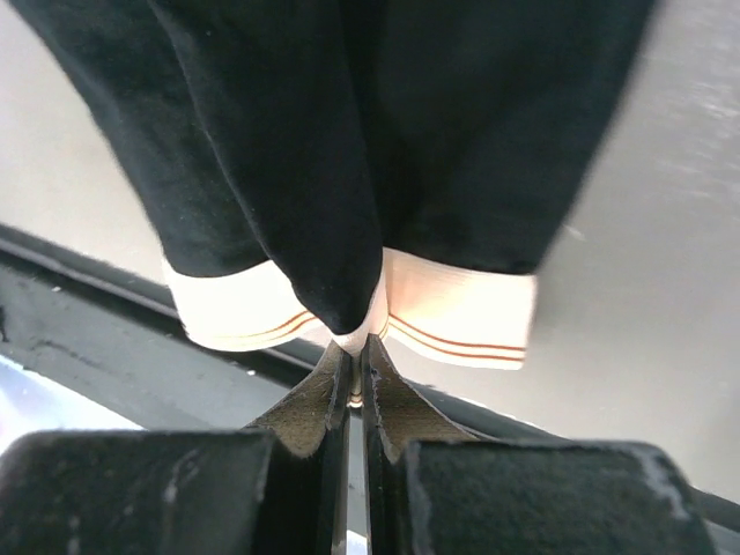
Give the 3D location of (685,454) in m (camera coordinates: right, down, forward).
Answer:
(0.116, 0.064, 0.165)

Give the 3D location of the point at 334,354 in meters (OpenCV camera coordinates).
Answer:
(-0.009, 0.019, 0.121)

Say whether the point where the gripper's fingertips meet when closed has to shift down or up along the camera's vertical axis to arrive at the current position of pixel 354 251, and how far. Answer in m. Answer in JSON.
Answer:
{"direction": "up", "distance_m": 0.029}

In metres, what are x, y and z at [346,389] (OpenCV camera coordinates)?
(-0.005, 0.023, 0.097)

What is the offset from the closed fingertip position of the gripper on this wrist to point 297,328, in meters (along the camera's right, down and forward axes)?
(-0.024, -0.002, 0.023)

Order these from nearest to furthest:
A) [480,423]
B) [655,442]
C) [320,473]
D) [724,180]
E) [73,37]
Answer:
1. [320,473]
2. [724,180]
3. [73,37]
4. [655,442]
5. [480,423]

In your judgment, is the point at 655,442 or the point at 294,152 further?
the point at 655,442

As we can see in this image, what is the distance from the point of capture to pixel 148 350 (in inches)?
11.11

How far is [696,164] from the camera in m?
0.114

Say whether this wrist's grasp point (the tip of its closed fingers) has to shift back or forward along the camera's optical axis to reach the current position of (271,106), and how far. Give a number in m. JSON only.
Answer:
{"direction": "back", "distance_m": 0.029}

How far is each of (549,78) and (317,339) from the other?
157 millimetres

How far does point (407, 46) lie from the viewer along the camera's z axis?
0.123 metres

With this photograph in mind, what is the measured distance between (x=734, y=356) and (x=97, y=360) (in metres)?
0.353

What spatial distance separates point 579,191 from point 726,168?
3.4 centimetres

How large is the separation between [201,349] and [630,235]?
0.222 m

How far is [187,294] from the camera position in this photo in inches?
7.00

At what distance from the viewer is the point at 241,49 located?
0.377 feet

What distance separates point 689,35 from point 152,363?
0.302 m

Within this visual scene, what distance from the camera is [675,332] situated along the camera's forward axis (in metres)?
0.141

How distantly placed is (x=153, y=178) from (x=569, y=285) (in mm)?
149

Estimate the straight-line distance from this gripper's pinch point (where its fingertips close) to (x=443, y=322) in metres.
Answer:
0.030

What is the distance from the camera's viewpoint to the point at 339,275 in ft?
0.446

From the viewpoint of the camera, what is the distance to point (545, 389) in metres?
0.174

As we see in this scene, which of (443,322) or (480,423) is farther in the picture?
(480,423)

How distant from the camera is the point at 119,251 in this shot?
0.238 meters

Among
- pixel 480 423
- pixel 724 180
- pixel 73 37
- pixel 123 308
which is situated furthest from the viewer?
pixel 123 308
